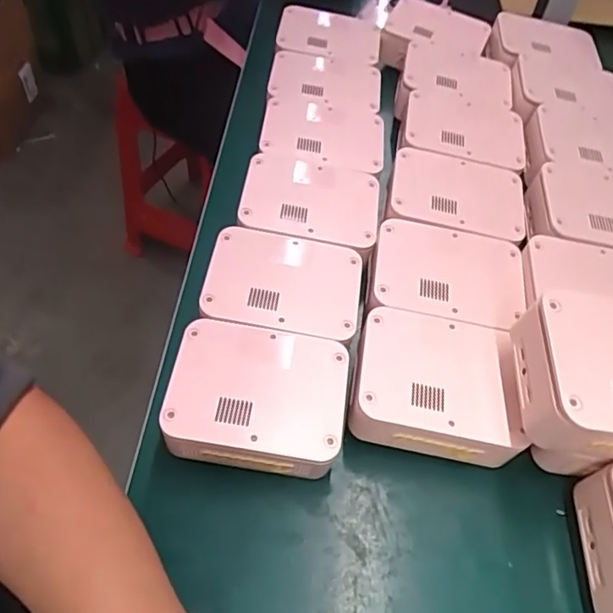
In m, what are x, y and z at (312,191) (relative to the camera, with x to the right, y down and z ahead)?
(0.005, -0.108, 0.519)

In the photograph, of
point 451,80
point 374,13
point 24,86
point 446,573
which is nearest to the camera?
point 446,573

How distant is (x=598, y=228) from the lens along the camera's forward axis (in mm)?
487

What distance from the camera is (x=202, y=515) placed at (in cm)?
39.4

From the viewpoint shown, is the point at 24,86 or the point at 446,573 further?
the point at 24,86

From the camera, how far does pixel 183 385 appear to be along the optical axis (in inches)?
15.59

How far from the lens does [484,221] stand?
49.9cm

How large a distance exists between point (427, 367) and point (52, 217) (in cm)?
140.8

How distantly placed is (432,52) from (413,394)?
43.8 cm

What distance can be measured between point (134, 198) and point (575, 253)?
3.672 ft

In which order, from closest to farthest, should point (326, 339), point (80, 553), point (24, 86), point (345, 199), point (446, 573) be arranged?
point (80, 553)
point (446, 573)
point (326, 339)
point (345, 199)
point (24, 86)

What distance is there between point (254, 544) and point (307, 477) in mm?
60

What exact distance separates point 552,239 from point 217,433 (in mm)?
328

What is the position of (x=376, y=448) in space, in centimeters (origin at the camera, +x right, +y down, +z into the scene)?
(5.4, 10.9, 42.2)

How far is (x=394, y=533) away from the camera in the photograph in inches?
15.45

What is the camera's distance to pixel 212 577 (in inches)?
14.70

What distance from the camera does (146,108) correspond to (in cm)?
104.7

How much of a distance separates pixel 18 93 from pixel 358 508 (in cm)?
166.2

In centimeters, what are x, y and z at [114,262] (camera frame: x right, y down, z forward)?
(-49.7, -11.3, 142.6)

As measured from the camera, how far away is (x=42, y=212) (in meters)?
1.563

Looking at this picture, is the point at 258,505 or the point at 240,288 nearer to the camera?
the point at 258,505

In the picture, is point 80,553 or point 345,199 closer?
point 80,553

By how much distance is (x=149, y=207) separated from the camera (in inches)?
52.59
